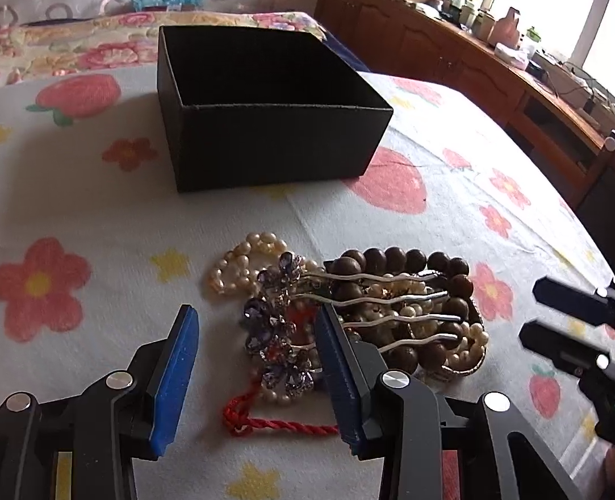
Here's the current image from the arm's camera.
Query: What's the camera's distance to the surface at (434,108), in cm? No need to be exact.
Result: 37
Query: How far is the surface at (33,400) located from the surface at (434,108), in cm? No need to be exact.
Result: 43
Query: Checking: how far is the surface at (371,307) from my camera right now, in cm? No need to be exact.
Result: 15
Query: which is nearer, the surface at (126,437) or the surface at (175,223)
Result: surface at (126,437)
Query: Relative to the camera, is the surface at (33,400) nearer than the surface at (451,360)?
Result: Yep.
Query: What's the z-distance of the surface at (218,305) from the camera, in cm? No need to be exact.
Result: 15
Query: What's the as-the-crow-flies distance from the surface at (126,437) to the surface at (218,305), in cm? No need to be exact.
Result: 9
